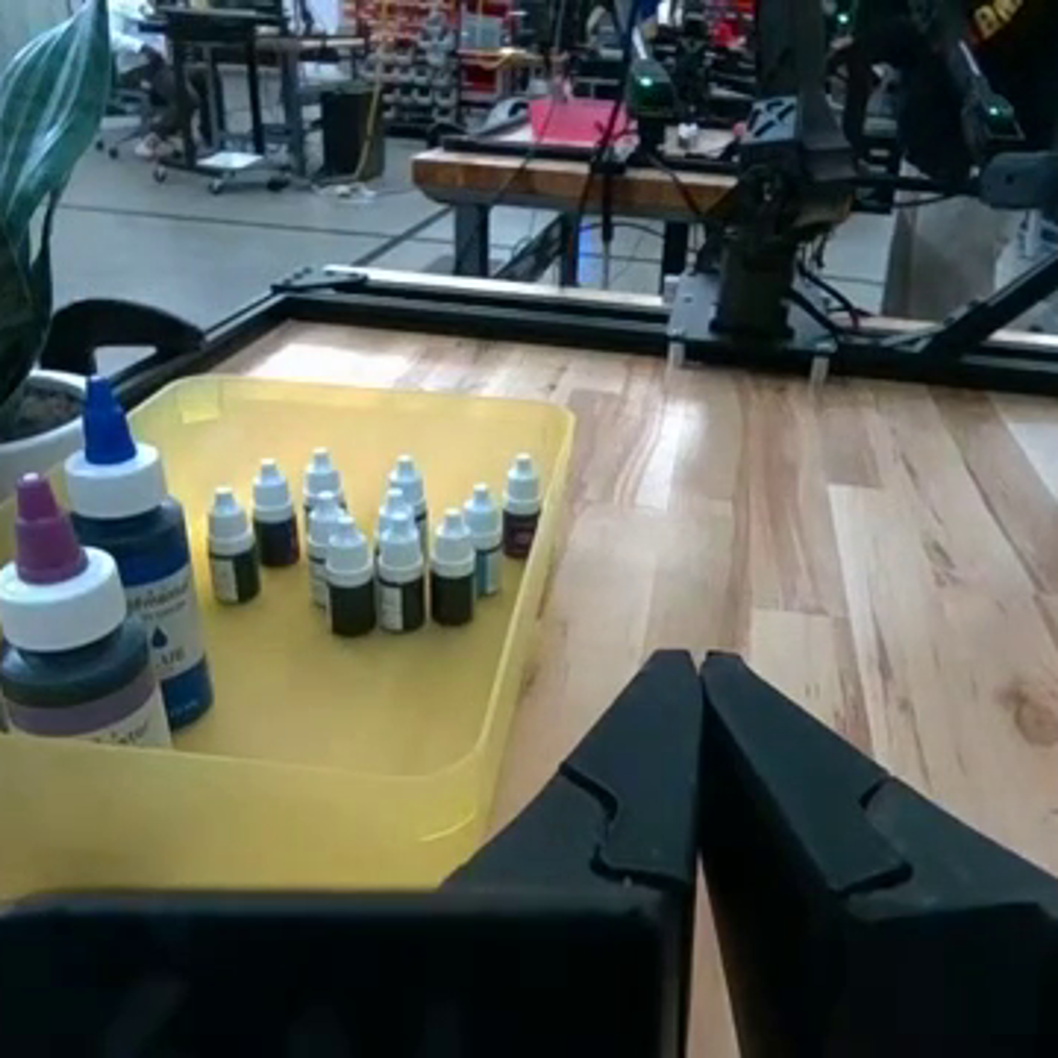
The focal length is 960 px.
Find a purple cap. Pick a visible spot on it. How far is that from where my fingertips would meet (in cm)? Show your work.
Where the fingertips would meet: pixel (710, 704), depth ≈ 11.0 cm
Purple cap: pixel (48, 559), depth ≈ 22.2 cm
Ahead = object depth - fingertip depth = 22.2 - 11.0 = 11.2 cm
Right of the fingertips ≈ -14.5 cm
Down from the fingertips ≈ -1.4 cm
Straight-line distance = sqrt(ahead^2 + right^2 + down^2) = sqrt(11.2^2 + (-14.5)^2 + (-1.4)^2) = 18.4 cm
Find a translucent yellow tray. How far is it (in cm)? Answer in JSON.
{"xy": [324, 789], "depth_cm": 21.7}
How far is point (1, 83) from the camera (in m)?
0.425
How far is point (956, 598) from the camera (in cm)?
43.9
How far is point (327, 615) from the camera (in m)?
0.381
